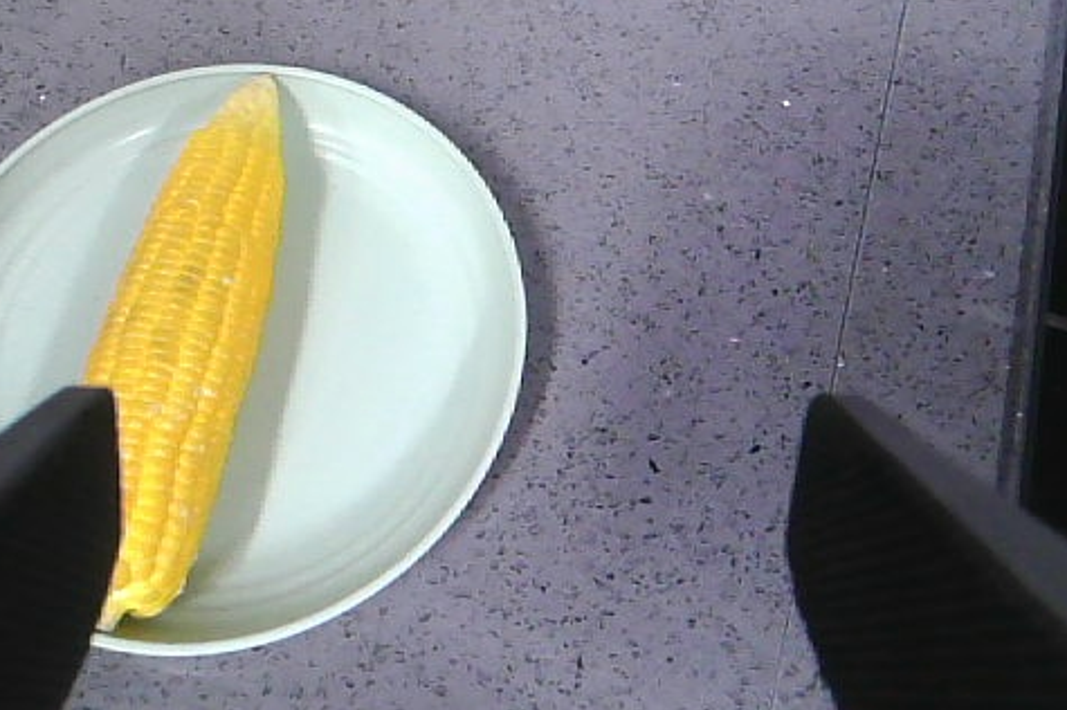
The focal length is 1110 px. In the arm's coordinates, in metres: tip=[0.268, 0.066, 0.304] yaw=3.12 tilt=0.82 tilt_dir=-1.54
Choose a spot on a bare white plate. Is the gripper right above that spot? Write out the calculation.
Bare white plate: pixel (380, 403)
Going straight down, the gripper lands at: (485, 637)
Error right in the picture ≈ -0.035 m
Error up in the picture ≈ 0.069 m
Picture right, in the arm's axes = (cos(yaw), sin(yaw)) = (cos(3.12), sin(3.12)) = (-1.000, 0.022)
Picture up, in the arm's axes = (-sin(yaw), cos(yaw)) = (-0.022, -1.000)
Move = error right × picture right + error up × picture up = -0.035 × (-1.000, 0.022) + 0.069 × (-0.022, -1.000) = (0.033, -0.070) m
Goal = tip + move = (0.268, 0.066) + (0.033, -0.070) = (0.301, -0.004) m
Distance to move = √(0.033² + (-0.070)²) = 0.077 m
Lined up (within 0.02 m)? 0.077 ≥ 0.02, so no
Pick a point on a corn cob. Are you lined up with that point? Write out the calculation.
Corn cob: pixel (180, 335)
Going straight down, the gripper lands at: (485, 637)
Error right in the picture ≈ -0.089 m
Error up in the picture ≈ 0.077 m
Picture right, in the arm's axes = (cos(yaw), sin(yaw)) = (cos(3.12), sin(3.12)) = (-1.000, 0.022)
Picture up, in the arm's axes = (-sin(yaw), cos(yaw)) = (-0.022, -1.000)
Move = error right × picture right + error up × picture up = -0.089 × (-1.000, 0.022) + 0.077 × (-0.022, -1.000) = (0.087, -0.079) m
Goal = tip + move = (0.268, 0.066) + (0.087, -0.079) = (0.355, -0.013) m
Distance to move = √(0.087² + (-0.079)²) = 0.118 m
Lined up (within 0.02 m)? 0.118 ≥ 0.02, so no
